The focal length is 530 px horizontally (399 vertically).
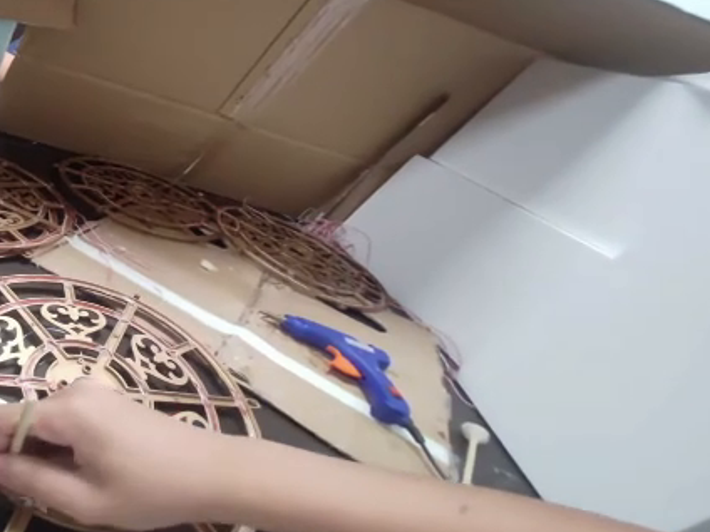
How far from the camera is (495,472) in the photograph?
0.64 m

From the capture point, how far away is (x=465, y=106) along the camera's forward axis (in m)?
0.91

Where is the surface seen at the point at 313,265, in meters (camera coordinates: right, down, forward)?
(-0.048, 0.004, 0.822)

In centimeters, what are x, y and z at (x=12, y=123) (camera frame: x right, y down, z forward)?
(-44.3, -24.8, 64.5)

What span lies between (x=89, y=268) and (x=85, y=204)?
0.15m

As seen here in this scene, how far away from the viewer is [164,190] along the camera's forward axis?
783mm

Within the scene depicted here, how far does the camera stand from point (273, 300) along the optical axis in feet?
2.17

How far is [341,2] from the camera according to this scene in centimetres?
68.5

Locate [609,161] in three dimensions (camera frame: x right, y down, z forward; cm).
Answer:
(25.6, -16.2, 77.2)

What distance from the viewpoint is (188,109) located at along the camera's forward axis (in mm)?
747

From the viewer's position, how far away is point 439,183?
0.90 metres

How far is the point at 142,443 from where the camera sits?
0.947 ft

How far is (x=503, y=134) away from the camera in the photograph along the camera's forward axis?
877 mm
